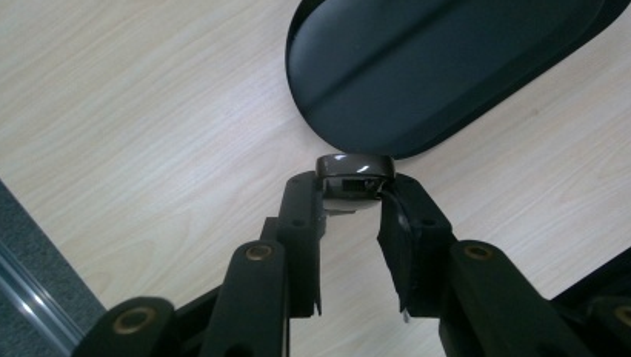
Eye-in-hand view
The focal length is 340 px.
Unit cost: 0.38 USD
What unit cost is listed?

The listed unit cost is 0.38 USD.

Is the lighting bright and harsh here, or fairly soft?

Fairly soft

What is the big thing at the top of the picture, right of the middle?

A dark, rounded tray

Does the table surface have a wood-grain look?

Yes, light wood grain

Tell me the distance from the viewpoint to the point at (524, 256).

About 0.296 m

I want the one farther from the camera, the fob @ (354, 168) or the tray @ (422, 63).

The tray

